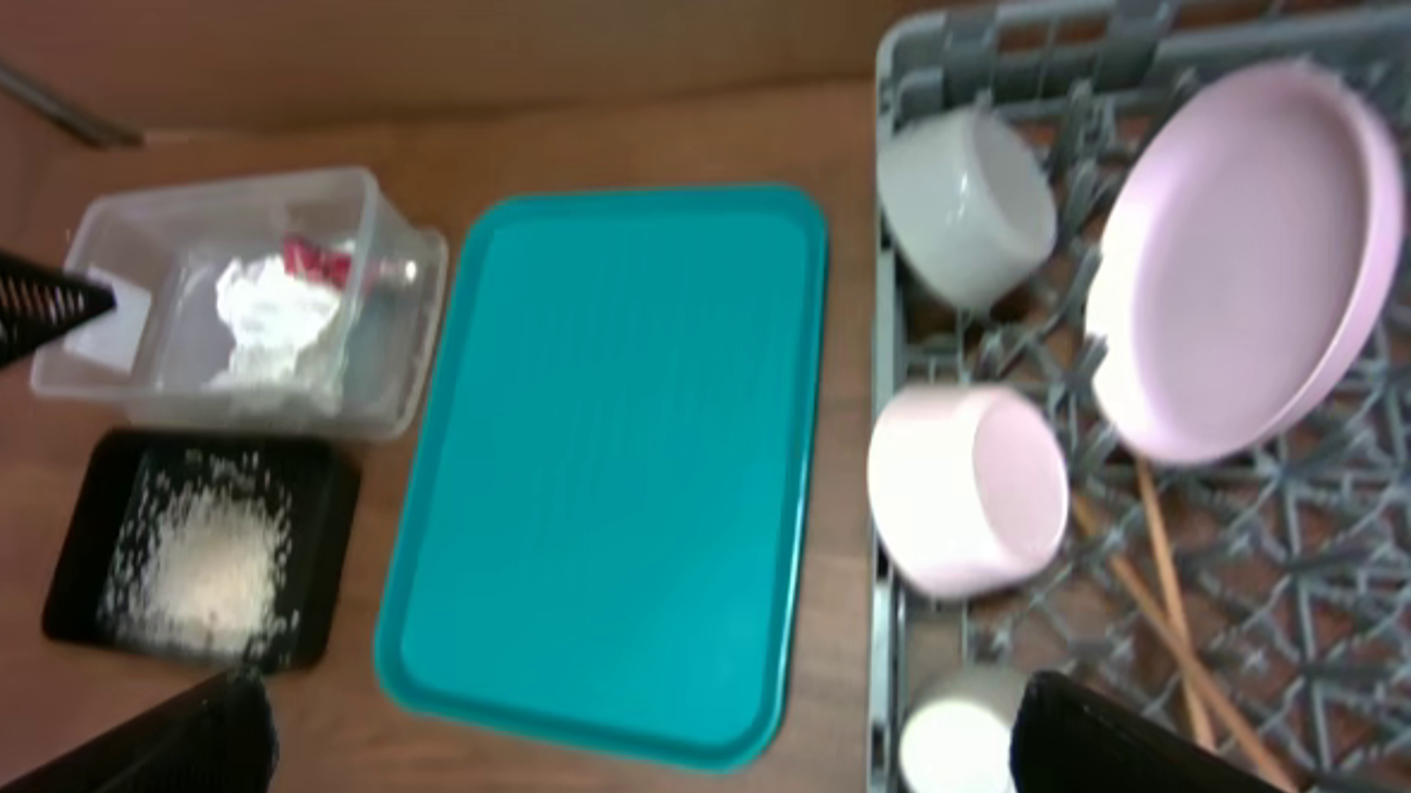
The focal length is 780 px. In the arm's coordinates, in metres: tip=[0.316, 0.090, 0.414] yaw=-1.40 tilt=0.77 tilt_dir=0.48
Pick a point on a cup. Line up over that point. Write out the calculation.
Cup: pixel (963, 753)
Where the gripper would land: (840, 674)
Gap right in the image ~ 0.058 m
Gap up in the image ~ -0.033 m
Image right, in the arm's axes = (cos(yaw), sin(yaw)) = (cos(-1.40), sin(-1.40)) = (0.170, -0.985)
Image up, in the arm's axes = (-sin(yaw), cos(yaw)) = (0.985, 0.170)
Move = gap right * image right + gap up * image up = 0.058 * (0.170, -0.985) + (-0.033) * (0.985, 0.170) = (-0.023, -0.063) m
Target = tip + move = (0.316, 0.090) + (-0.023, -0.063) = (0.293, 0.027) m
Length of the move = sqrt((-0.023)**2 + (-0.063)**2) = 0.067 m
Lined up before the move (within 0.02 m)? 0.067 >= 0.02, so no
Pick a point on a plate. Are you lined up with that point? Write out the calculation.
Plate: pixel (1245, 263)
Where the gripper would land: (840, 674)
Gap right in the image ~ 0.209 m
Gap up in the image ~ 0.189 m
Image right, in the arm's axes = (cos(yaw), sin(yaw)) = (cos(-1.40), sin(-1.40)) = (0.170, -0.985)
Image up, in the arm's axes = (-sin(yaw), cos(yaw)) = (0.985, 0.170)
Move = gap right * image right + gap up * image up = 0.209 * (0.170, -0.985) + 0.189 * (0.985, 0.170) = (0.222, -0.174) m
Target = tip + move = (0.316, 0.090) + (0.222, -0.174) = (0.538, -0.084) m
Length of the move = sqrt(0.222**2 + (-0.174)**2) = 0.282 m
Lined up (within 0.02 m)? 0.282 >= 0.02, so no
